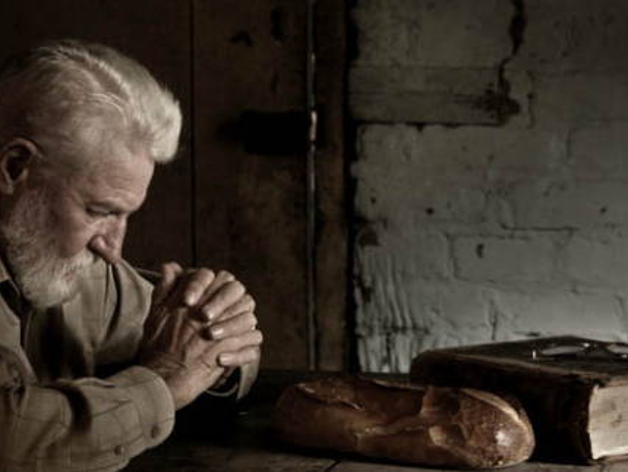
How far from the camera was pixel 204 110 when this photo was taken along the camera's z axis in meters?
3.28

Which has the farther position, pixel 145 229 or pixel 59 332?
pixel 145 229

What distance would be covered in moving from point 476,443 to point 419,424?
7 centimetres

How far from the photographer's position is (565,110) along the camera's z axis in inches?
124

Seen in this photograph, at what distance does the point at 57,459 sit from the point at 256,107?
183 cm

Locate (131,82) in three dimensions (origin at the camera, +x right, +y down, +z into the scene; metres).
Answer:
(-0.21, -0.18, 1.70)

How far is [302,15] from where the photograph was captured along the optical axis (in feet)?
10.6

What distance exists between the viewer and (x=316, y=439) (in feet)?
5.74

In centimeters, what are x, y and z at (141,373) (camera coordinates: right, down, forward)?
(-19, 15, 166)

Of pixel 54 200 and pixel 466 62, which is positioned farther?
pixel 466 62

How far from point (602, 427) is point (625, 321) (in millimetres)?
1496

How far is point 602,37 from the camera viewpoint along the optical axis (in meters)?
3.12

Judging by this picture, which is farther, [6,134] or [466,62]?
[466,62]

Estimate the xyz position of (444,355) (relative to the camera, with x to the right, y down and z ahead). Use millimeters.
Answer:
(168, 154, 1928)

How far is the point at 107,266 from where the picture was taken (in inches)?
84.0

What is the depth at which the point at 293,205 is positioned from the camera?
3.28m

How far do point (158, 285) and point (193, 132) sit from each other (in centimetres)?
147

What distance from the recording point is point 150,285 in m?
2.21

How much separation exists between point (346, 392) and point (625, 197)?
154cm

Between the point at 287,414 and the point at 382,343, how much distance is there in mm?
1499

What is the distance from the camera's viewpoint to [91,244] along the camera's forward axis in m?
1.85
